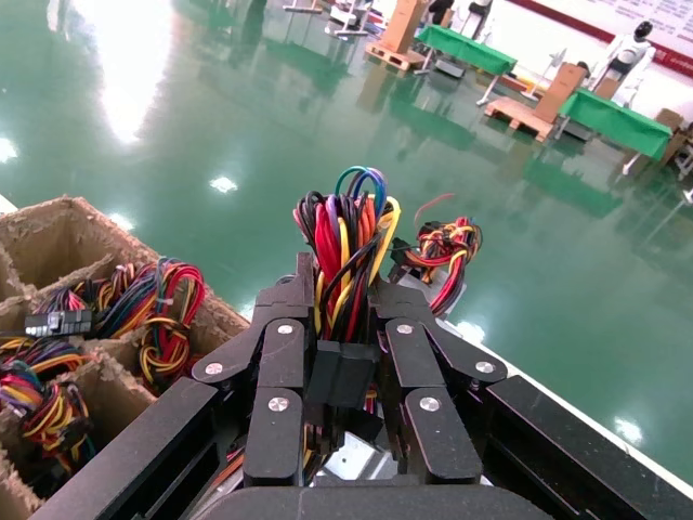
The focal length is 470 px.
**Pixel column 37, row 62 — depth (centimetres)? Use a full sentence.**
Seen from the camera, pixel column 37, row 62 lies at a depth of 285 cm.

**Farther one, pixel column 81, row 147 or pixel column 572, row 36? Use a full sentence.**
Between pixel column 572, row 36 and pixel column 81, row 147, the one that lies farther from the camera is pixel column 572, row 36.

**the camera and pixel column 80, row 119 less than 200 cm apart?**
no

**Which sits closer to the camera, pixel column 321, row 126 or pixel column 127, row 117, in this frame? Use a full sentence.**
When pixel column 321, row 126 and pixel column 127, row 117 are compared by distance to the camera, the closer is pixel column 127, row 117.

**Please report the distance between the lens and pixel column 69, row 57. (Unit: centimetres) Use a full sentence.**
From the viewpoint of this photo, pixel column 69, row 57 is 307 cm away.

